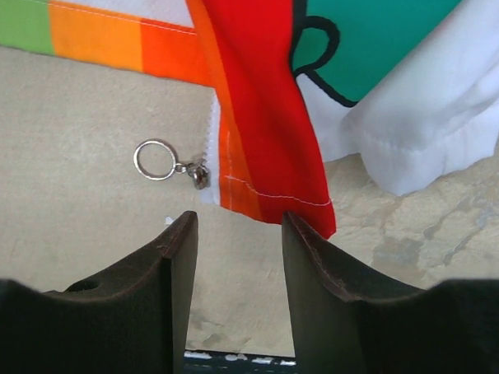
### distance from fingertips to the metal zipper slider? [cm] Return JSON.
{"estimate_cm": 4.0}

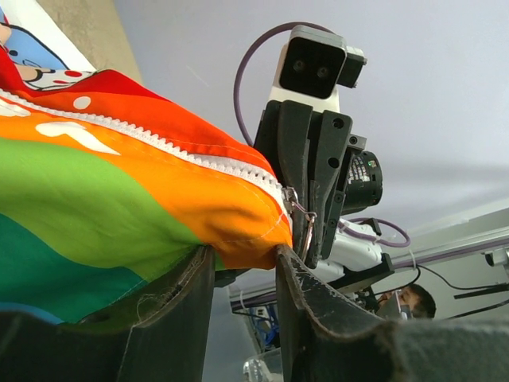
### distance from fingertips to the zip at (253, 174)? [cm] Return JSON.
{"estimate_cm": 3.4}

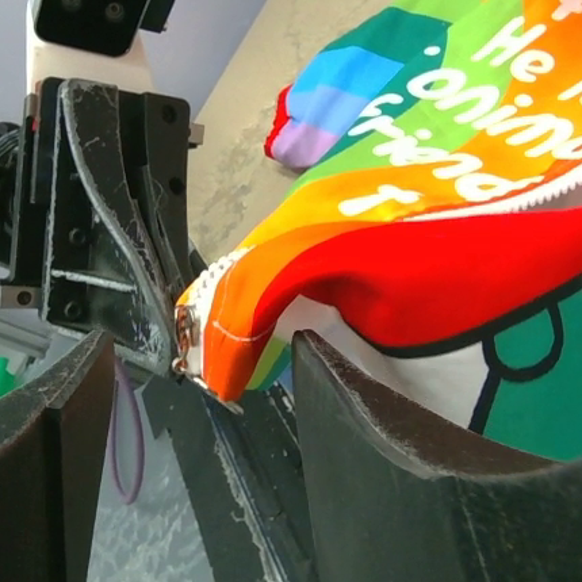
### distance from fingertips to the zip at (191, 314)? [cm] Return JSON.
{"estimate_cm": 2.2}

